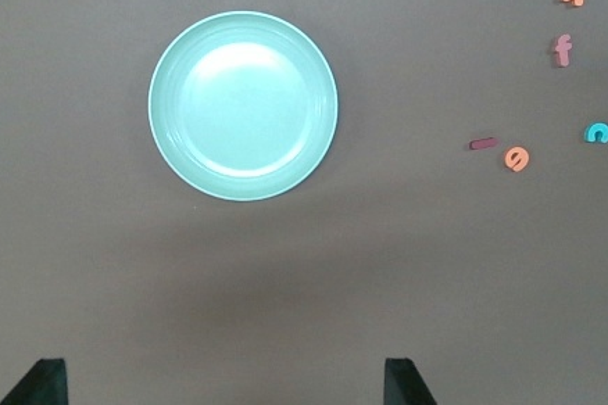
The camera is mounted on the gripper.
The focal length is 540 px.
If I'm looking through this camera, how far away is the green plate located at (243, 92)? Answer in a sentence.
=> The camera is separated from the green plate located at (243, 92) by 578 millimeters.
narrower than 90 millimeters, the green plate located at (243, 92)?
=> no
